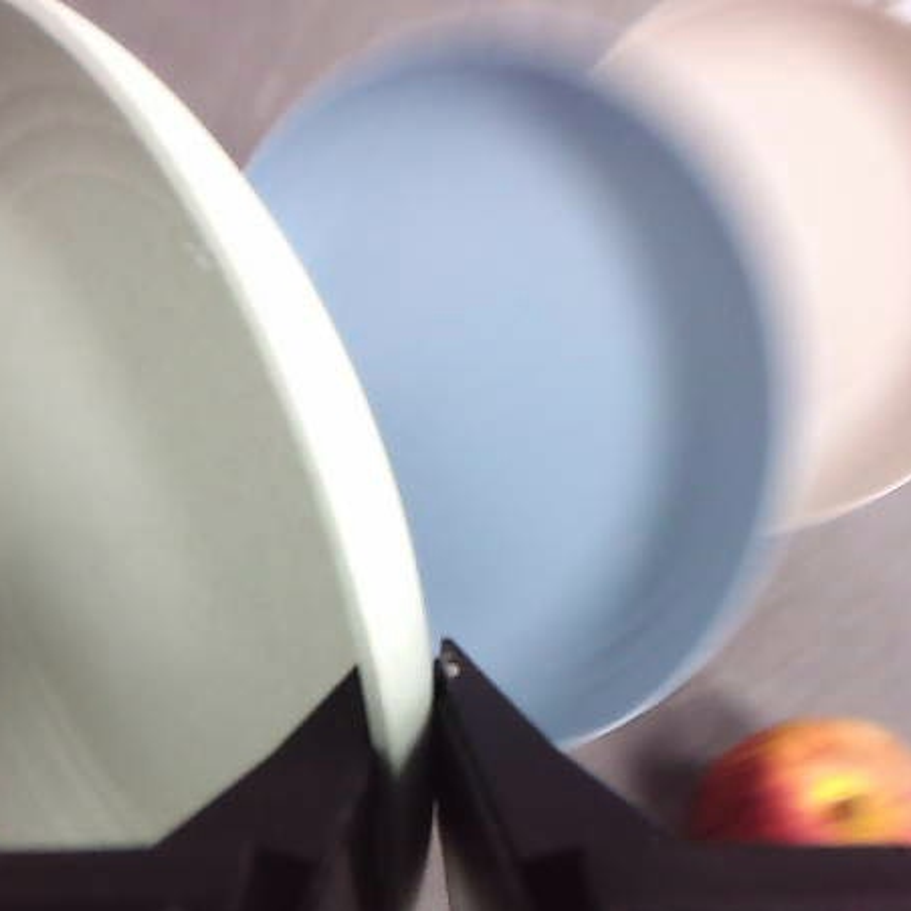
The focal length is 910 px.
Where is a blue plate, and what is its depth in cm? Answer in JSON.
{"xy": [532, 281], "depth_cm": 25.8}
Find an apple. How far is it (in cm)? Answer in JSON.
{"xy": [806, 782], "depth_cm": 28.5}
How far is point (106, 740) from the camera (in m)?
0.210
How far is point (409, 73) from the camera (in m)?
0.265
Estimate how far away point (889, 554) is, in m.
0.427
